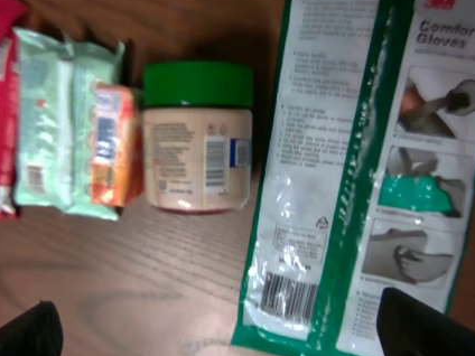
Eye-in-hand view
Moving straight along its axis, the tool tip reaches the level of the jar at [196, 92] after 5.0 in.
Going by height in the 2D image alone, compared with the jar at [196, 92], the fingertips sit lower.
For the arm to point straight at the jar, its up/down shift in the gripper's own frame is 1.5 in up.
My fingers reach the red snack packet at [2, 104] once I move 6.4 in left, 0.6 in up and 8.4 in forward.
